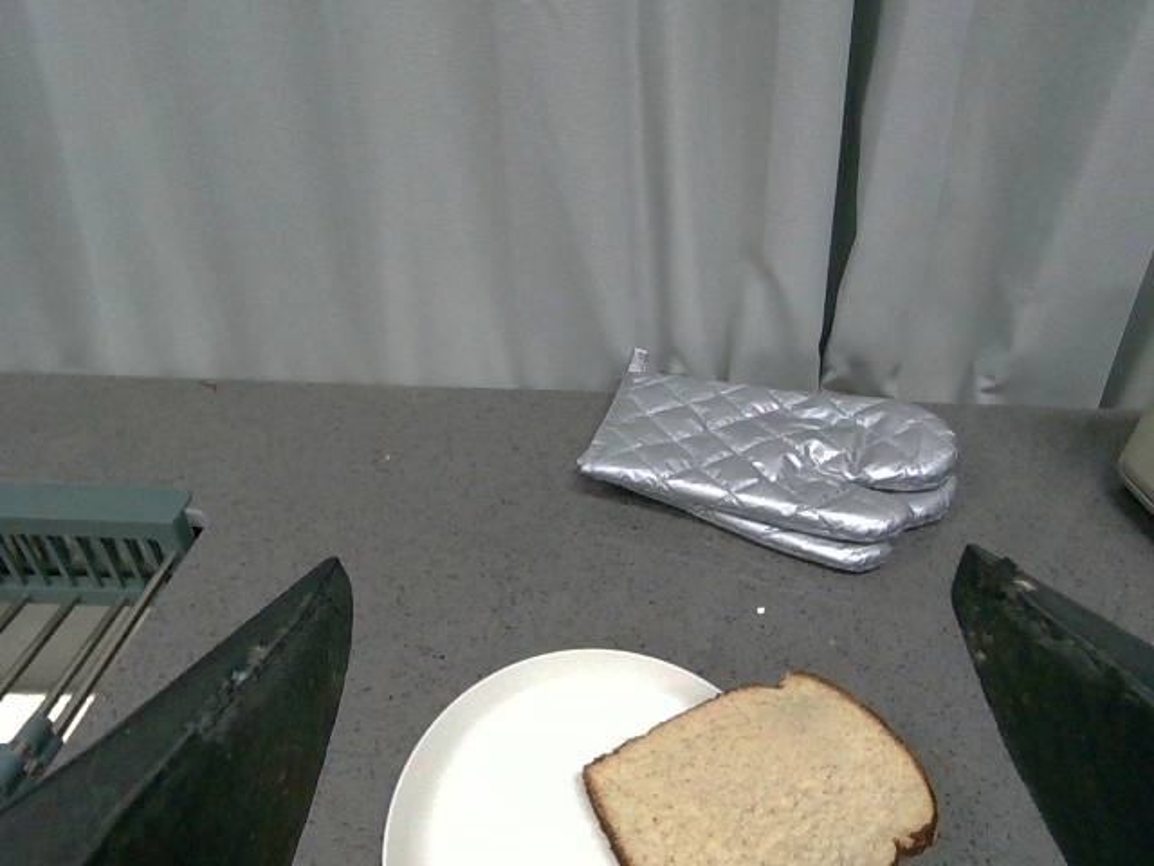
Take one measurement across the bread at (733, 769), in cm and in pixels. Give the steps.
True size ≈ 15.2 cm
Edge pixels: (585, 769), (922, 769)
Size in pixels = 922 - 585 = 337 px
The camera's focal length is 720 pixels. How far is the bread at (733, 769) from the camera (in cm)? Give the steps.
Distance = focal length * true size / size in pixels = 720 * 15.2 / 337 = 32.5 cm
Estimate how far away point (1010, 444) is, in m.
0.607
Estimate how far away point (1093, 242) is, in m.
0.570
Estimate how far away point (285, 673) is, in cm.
7.9
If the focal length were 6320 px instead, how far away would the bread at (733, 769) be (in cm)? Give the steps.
Distance = focal length * true size / size in pixels = 6320 * 15.2 / 337 = 285.1 cm
